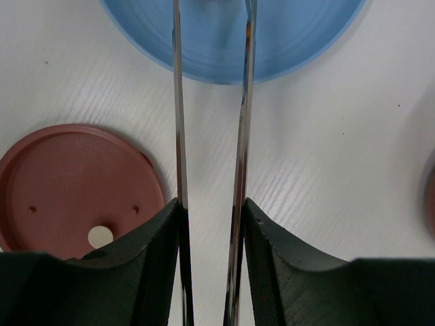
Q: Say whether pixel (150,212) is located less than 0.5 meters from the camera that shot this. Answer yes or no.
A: yes
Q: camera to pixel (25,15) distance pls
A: 0.197 meters
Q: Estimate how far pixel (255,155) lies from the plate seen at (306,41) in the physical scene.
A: 0.095 meters
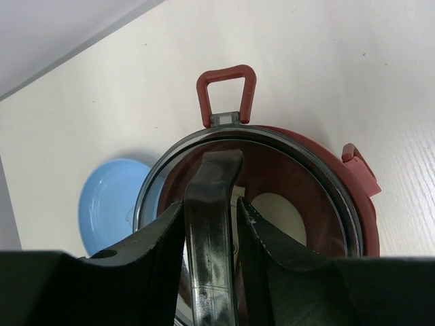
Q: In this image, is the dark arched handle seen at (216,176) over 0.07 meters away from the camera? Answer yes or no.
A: yes
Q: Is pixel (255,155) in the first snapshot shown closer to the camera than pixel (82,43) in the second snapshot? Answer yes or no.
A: yes
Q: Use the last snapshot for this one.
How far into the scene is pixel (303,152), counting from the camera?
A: 0.161 meters
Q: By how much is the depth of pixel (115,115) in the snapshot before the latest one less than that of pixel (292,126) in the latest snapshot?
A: 0.101 meters
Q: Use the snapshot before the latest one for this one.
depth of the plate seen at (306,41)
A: 0.200 meters
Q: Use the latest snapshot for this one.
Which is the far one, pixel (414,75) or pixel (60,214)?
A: pixel (60,214)
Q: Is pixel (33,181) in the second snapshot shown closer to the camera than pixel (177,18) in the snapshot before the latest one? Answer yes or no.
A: no
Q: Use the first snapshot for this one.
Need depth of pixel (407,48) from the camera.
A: 0.210 meters
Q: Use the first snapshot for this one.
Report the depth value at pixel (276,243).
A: 0.085 meters
